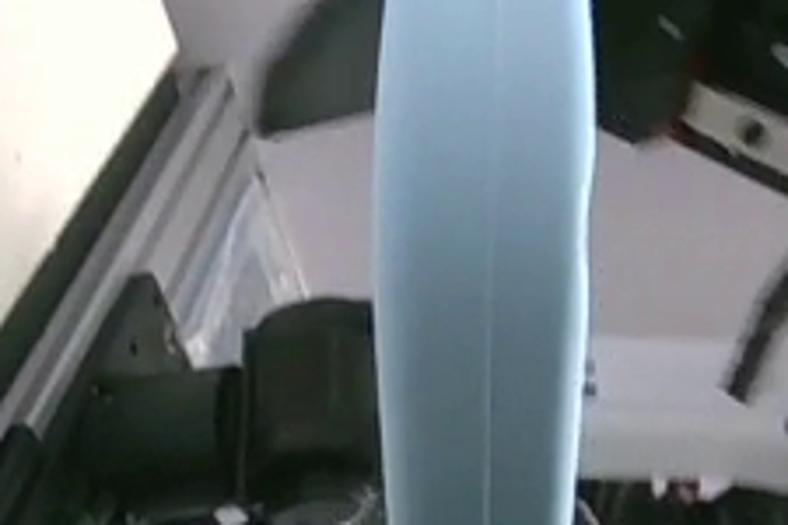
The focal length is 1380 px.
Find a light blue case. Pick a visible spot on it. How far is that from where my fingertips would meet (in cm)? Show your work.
Where the fingertips would meet: at (484, 520), depth ≈ 14.9 cm
Light blue case: at (485, 113), depth ≈ 7.9 cm
Ahead = object depth - fingertip depth = 7.9 - 14.9 = -7.0 cm
Right of the fingertips ≈ 0.1 cm
Down from the fingertips ≈ -3.1 cm
Straight-line distance = √(ahead² + right² + down²) = √((-7.0)² + 0.1² + (-3.1)²) = 7.7 cm
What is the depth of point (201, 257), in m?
0.727
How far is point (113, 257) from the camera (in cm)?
62.4
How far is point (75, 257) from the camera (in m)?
0.596
